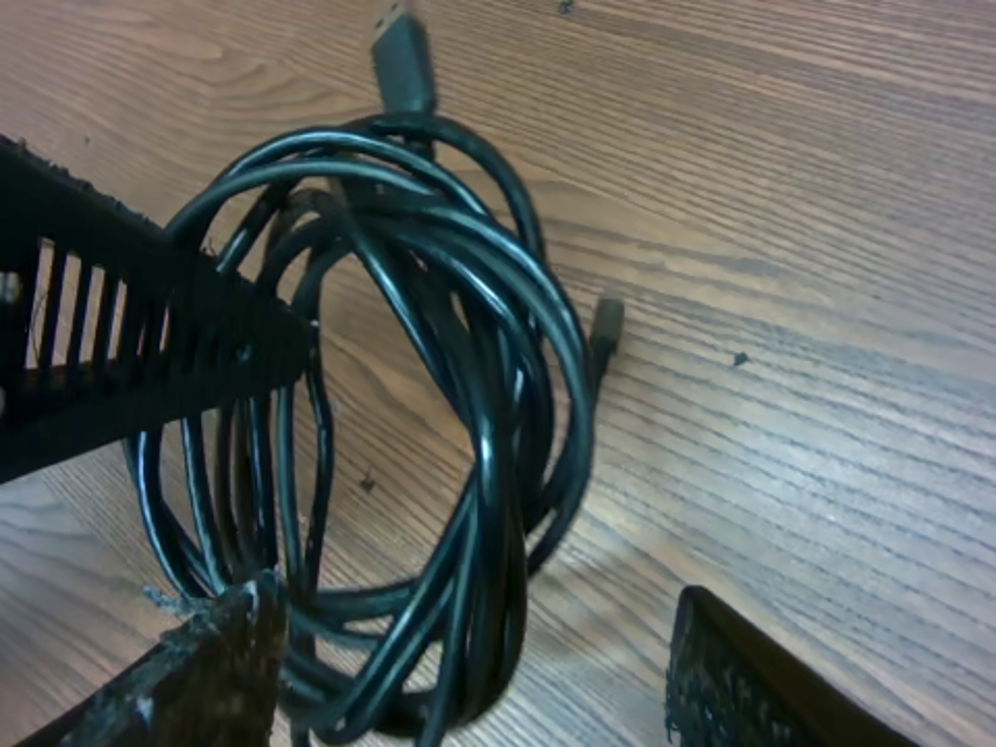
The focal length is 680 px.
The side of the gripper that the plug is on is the left.
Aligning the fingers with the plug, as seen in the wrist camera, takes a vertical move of 7.7 centimetres up.
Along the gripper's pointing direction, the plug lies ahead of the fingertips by 34.8 centimetres.
